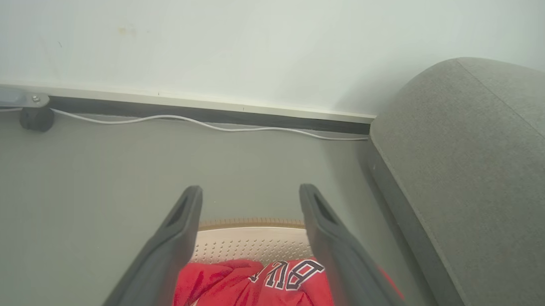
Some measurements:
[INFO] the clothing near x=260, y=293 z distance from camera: 32.9 cm.
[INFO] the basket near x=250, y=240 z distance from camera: 36.4 cm.
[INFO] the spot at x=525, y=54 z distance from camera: 68.6 cm.
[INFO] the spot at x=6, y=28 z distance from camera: 41.2 cm.
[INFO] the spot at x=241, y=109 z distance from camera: 66.1 cm.
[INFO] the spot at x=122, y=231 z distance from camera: 42.0 cm.
